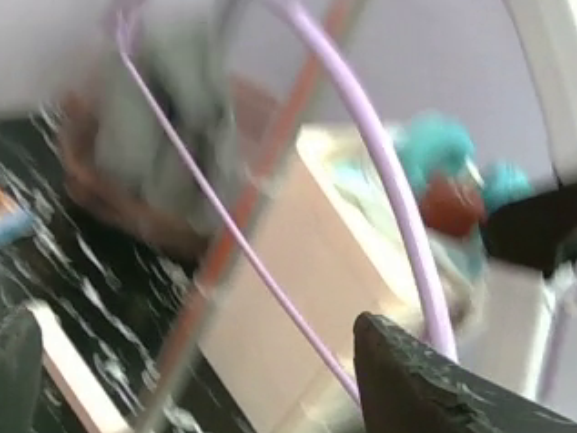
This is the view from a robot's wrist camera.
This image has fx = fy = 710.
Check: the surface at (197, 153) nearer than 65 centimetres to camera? No.
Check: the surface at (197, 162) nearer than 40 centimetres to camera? No.
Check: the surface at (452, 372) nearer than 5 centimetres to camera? No.
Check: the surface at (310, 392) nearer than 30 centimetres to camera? No.
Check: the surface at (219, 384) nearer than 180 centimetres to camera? Yes.
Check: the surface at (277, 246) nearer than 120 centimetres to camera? Yes.
